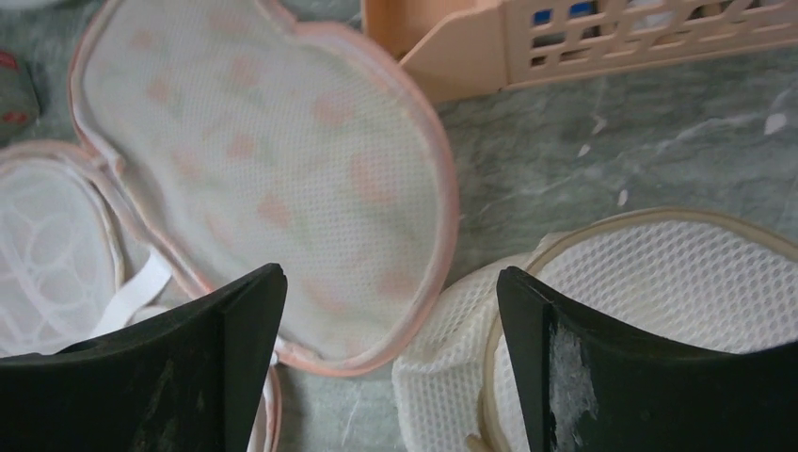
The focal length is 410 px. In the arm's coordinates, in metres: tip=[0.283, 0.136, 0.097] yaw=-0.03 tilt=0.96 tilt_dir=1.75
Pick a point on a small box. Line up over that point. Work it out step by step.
Small box: at (12, 124)
Spot straight below the gripper: (420, 269)
Gap right in the picture ≈ -0.346 m
Gap up in the picture ≈ 0.107 m
Picture right, in the arm's axes = (cos(yaw), sin(yaw)) = (cos(-0.03), sin(-0.03)) = (1.000, -0.030)
Picture up, in the arm's axes = (-sin(yaw), cos(yaw)) = (0.030, 1.000)
Move = gap right · picture right + gap up · picture up = -0.346 · (1.000, -0.030) + 0.107 · (0.030, 1.000) = (-0.343, 0.117) m
Target = tip + move = (0.283, 0.136) + (-0.343, 0.117) = (-0.060, 0.253) m
Distance to move = √((-0.343)² + 0.117²) = 0.362 m
Already lined up (within 0.02 m)? 0.362 ≥ 0.02, so no
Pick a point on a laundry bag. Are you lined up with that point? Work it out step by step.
Laundry bag: at (262, 155)
Spot straight below the gripper: (420, 269)
Gap right in the picture ≈ -0.088 m
Gap up in the picture ≈ 0.058 m
Picture right, in the arm's axes = (cos(yaw), sin(yaw)) = (cos(-0.03), sin(-0.03)) = (1.000, -0.030)
Picture up, in the arm's axes = (-sin(yaw), cos(yaw)) = (0.030, 1.000)
Move = gap right · picture right + gap up · picture up = -0.088 · (1.000, -0.030) + 0.058 · (0.030, 1.000) = (-0.086, 0.061) m
Target = tip + move = (0.283, 0.136) + (-0.086, 0.061) = (0.197, 0.197) m
Distance to move = √((-0.086)² + 0.061²) = 0.105 m
Lined up (within 0.02 m)? 0.105 ≥ 0.02, so no
